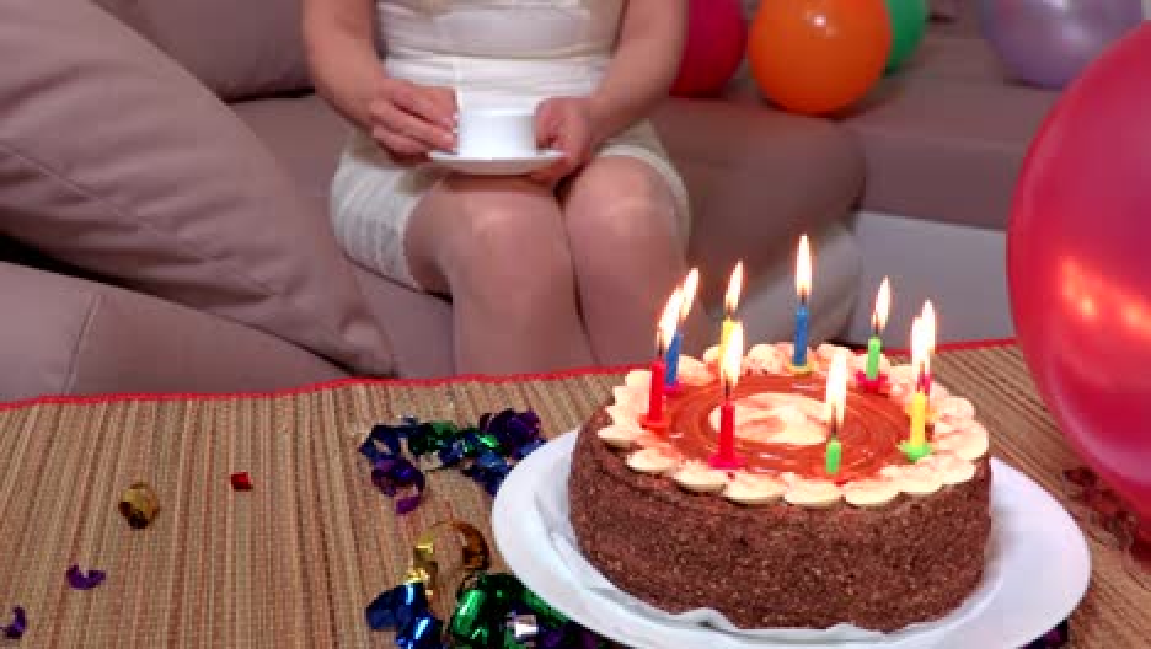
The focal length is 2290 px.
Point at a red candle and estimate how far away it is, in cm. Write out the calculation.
Location: (660, 365)
Edge pixels: (650, 428), (677, 288)
Apparent size = √((677 - 650)² + (428 - 288)²) = 143 px
Actual size ≈ 7.1 cm
Distance from the camera = focal length × actual size / apparent size = 2290 × 7.1 / 143 = 113.7 cm
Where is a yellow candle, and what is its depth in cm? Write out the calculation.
Location: (921, 389)
Edge pixels: (916, 460), (928, 303)
Apparent size = √((928 - 916)² + (460 - 303)²) = 157 px
Actual size ≈ 7.8 cm
Distance from the camera = focal length × actual size / apparent size = 2290 × 7.8 / 157 = 113.8 cm
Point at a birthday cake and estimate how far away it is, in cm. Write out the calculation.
Location: (785, 497)
Edge pixels: (569, 483), (987, 507)
Apparent size = √((987 - 569)² + (507 - 483)²) = 419 px
Actual size ≈ 19.7 cm
Distance from the camera = focal length × actual size / apparent size = 2290 × 19.7 / 419 = 107.7 cm
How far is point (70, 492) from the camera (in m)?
1.251
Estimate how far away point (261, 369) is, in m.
1.640
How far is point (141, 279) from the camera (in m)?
1.634
